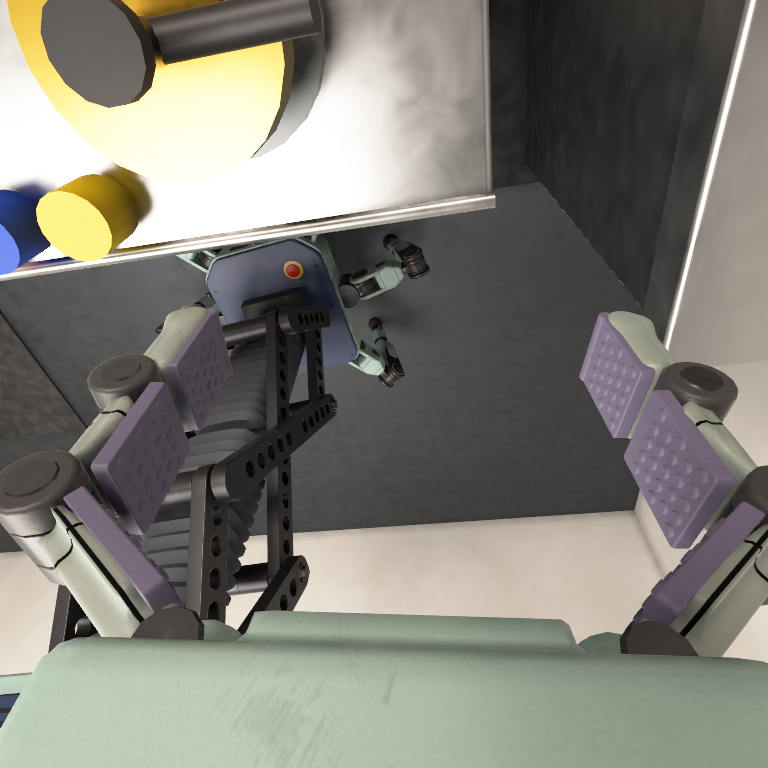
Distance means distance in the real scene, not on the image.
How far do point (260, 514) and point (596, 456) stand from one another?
152.1 centimetres

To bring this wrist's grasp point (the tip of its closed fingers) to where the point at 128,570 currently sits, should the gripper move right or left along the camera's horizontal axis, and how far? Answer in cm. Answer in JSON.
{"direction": "left", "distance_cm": 4.4}

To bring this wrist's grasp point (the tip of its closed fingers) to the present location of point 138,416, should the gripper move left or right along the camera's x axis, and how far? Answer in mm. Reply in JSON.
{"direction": "left", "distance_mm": 57}

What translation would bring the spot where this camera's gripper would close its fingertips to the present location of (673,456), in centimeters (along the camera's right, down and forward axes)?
(5.2, 2.7, -4.4)

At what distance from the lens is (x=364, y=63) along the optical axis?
1.339 ft

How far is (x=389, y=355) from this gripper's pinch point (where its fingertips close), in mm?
1269

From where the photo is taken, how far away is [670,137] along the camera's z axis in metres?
0.51

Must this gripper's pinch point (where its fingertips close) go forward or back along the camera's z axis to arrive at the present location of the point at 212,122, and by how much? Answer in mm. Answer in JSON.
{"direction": "forward", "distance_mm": 185}

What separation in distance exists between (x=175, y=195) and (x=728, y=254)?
1.822 feet

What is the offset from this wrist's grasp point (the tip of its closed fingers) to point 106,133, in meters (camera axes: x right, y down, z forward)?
(-0.201, -0.163, 0.191)

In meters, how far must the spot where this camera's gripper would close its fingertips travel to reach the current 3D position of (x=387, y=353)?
1.27

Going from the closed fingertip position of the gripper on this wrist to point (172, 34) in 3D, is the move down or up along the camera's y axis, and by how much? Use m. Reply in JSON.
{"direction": "up", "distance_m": 0.194}

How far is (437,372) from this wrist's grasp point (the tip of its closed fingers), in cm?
155.3

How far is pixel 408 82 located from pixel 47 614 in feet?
8.93

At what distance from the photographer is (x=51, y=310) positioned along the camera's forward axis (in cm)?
157.6

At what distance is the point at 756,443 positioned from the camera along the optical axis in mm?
1229

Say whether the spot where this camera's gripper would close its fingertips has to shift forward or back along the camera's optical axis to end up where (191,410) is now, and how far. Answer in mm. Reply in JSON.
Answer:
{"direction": "back", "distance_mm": 19}

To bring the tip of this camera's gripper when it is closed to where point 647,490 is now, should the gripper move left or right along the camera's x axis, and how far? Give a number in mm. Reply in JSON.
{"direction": "right", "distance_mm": 53}

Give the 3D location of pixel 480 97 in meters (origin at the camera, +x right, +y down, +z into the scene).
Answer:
(0.086, -0.256, 0.421)

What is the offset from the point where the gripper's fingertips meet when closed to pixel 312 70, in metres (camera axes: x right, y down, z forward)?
(-0.066, -0.252, 0.258)
